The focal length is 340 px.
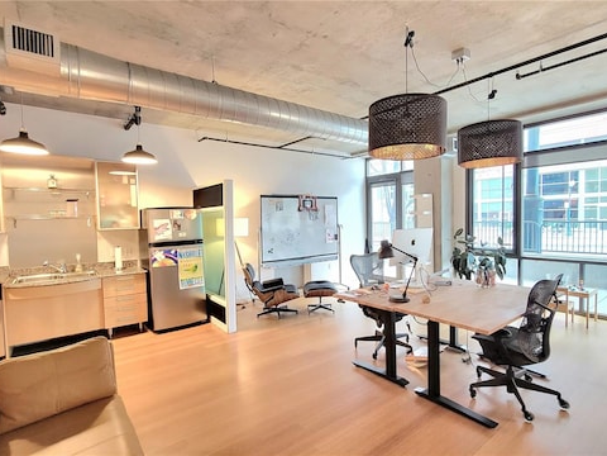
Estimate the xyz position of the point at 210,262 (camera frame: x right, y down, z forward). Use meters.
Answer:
(-1.49, 0.57, 5.62)

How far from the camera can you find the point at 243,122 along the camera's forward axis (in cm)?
370

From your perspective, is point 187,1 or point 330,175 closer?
point 187,1

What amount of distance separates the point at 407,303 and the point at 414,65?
7.74ft

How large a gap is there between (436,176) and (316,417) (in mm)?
4607

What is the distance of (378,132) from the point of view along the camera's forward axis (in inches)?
88.1

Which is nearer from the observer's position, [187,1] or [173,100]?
[187,1]

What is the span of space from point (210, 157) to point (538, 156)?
17.7ft

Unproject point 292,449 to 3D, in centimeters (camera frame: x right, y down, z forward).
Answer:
(-6, 150, 229)

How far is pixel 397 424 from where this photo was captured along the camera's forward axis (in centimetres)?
246

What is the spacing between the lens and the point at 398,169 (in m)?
7.26

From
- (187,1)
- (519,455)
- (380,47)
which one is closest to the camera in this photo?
(519,455)

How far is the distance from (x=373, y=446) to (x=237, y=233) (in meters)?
4.17

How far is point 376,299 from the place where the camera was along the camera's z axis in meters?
3.14

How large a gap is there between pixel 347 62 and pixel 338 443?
3.29 m

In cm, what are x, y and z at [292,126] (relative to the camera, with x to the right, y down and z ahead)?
(-11, -122, 405)

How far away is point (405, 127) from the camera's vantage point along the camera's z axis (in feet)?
6.96

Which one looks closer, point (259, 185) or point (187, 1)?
point (187, 1)

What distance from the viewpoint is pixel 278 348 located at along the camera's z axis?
4013 mm

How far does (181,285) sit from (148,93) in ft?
9.15

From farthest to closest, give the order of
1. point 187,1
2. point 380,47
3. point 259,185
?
point 259,185 > point 380,47 > point 187,1

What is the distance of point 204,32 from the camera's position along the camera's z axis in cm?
282

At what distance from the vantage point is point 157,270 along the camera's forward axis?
481 cm
